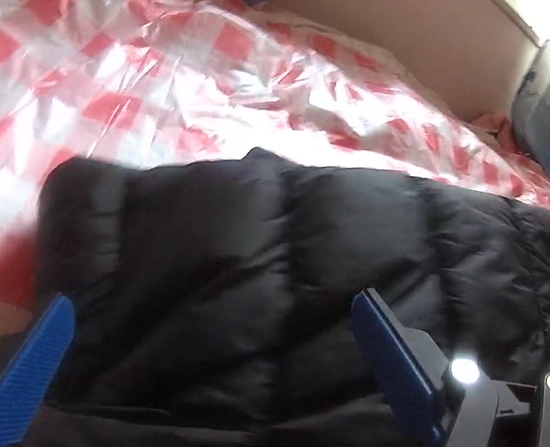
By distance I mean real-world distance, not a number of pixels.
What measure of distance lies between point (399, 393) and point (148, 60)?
46.1cm

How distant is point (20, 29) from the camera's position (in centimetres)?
31.7

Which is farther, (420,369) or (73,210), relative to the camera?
(73,210)

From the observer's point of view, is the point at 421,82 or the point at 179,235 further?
the point at 421,82

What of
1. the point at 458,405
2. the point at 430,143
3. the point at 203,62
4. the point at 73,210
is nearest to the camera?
the point at 458,405

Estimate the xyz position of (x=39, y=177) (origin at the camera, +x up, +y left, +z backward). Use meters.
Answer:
(0.037, 0.195, -0.261)

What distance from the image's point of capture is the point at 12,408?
61 millimetres

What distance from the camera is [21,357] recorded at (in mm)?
70

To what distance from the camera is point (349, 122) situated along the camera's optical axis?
0.573 meters

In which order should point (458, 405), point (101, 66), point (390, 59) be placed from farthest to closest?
point (390, 59)
point (101, 66)
point (458, 405)

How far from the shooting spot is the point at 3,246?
0.207 meters

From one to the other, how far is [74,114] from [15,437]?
0.342m

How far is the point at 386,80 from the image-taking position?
0.745 m

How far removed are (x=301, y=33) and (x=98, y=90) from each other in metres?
0.527

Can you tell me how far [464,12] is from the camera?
2.804 ft

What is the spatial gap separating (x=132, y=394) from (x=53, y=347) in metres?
0.083

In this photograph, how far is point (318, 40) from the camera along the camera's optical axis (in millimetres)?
738

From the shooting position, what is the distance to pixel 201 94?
1.473 ft

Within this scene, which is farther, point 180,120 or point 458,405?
point 180,120

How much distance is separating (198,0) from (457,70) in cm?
83.5

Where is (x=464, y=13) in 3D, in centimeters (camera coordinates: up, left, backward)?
(58.8, -58.9, -85.7)

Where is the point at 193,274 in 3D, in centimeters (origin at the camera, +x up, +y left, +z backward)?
(-2.6, 4.1, -18.5)

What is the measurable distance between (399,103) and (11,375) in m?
0.739
